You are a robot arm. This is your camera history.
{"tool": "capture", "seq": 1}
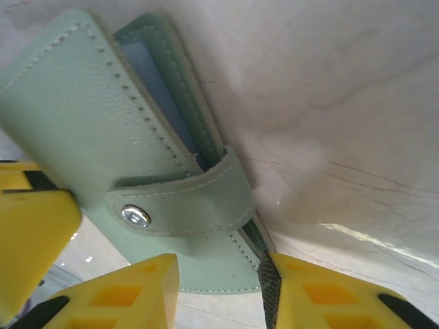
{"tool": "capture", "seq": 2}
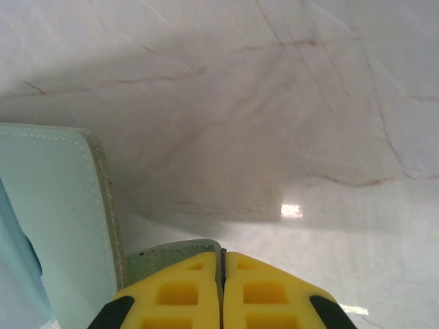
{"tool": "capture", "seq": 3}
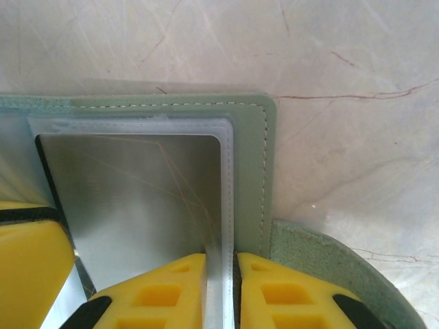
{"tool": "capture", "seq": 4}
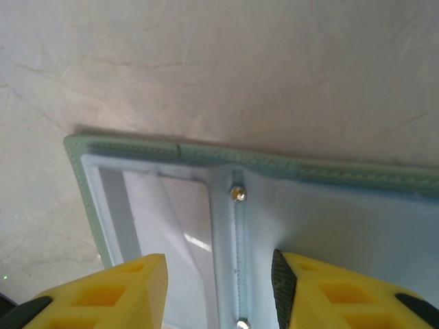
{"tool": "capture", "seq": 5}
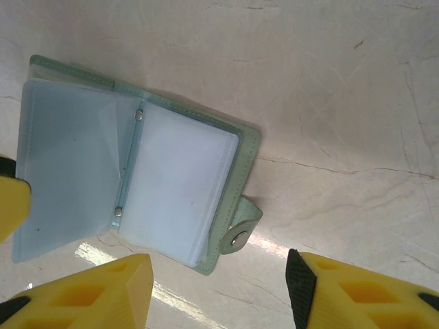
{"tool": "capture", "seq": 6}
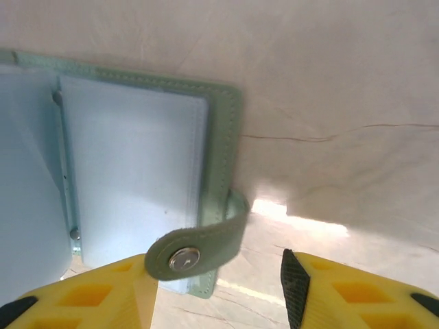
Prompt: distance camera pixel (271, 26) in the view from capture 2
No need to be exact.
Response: The camera is 83 mm from pixel (271, 26) in the view from capture 2.

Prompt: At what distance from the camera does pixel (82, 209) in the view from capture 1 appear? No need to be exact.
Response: Its depth is about 108 mm.

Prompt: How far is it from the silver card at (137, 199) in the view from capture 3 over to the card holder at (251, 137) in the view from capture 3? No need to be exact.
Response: Looks like 42 mm.

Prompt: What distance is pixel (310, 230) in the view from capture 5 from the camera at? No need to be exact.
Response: It's 159 mm away.

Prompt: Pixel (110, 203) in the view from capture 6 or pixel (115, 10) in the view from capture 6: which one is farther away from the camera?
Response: The more distant is pixel (110, 203) in the view from capture 6.

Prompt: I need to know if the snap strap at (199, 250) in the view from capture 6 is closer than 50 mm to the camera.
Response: No

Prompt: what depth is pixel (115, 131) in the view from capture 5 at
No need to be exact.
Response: Estimated at 160 mm.

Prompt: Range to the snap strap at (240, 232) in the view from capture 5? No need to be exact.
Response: Close to 155 mm.

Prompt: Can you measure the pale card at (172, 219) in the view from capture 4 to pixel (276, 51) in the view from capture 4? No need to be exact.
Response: My estimate is 70 mm.

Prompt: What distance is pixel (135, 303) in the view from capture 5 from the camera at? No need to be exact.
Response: It's roughly 75 mm from the lens.

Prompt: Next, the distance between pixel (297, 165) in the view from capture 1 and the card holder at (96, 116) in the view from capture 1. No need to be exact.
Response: approx 57 mm

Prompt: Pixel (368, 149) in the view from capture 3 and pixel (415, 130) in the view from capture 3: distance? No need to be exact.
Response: ~12 mm

